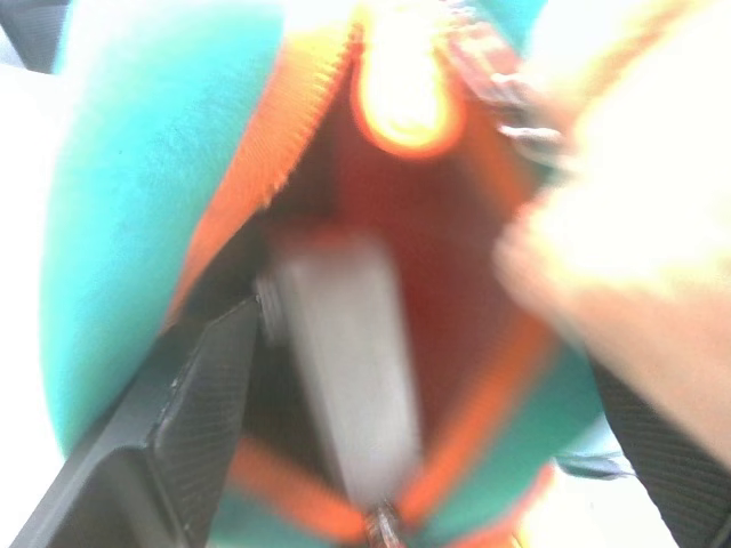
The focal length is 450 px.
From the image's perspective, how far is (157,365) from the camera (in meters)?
0.07

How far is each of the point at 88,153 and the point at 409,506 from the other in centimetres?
10.2

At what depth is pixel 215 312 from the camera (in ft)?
0.26

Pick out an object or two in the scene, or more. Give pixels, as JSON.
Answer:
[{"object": "white box", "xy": [343, 353]}]

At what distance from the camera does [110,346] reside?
2.66 inches

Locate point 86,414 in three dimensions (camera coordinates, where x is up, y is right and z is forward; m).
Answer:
(-0.020, -0.041, 0.066)

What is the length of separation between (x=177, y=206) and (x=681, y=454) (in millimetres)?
86

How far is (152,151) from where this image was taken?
64 millimetres

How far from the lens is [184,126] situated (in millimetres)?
65

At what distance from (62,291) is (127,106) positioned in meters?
0.03

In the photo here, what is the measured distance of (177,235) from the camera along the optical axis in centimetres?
7.0

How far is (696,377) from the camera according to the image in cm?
6.5

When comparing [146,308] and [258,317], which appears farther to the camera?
[258,317]

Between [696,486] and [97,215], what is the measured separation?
3.76 inches

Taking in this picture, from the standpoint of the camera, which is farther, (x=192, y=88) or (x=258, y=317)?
(x=258, y=317)

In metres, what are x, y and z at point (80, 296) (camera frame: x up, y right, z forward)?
(-0.003, -0.042, 0.065)

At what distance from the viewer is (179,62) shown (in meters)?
0.06
